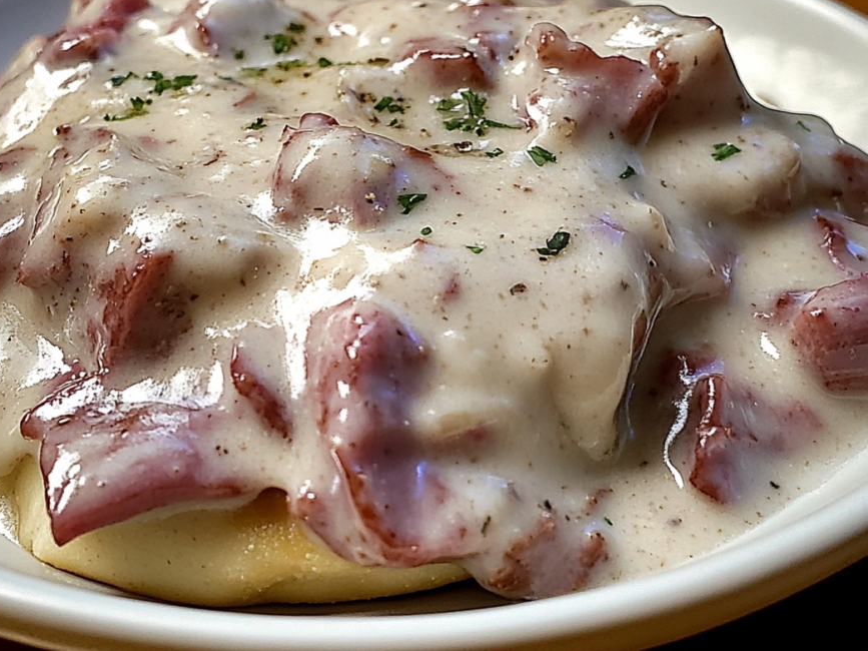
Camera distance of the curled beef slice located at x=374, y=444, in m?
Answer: 0.247
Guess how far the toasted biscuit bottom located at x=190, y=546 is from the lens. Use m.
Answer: 0.259
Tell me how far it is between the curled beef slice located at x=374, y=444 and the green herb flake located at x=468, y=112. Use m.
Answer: 0.083
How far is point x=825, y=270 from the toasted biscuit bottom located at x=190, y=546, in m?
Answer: 0.126
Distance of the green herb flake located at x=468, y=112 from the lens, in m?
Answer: 0.304
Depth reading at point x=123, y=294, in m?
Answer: 0.266
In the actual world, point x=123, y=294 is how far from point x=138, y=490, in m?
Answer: 0.035
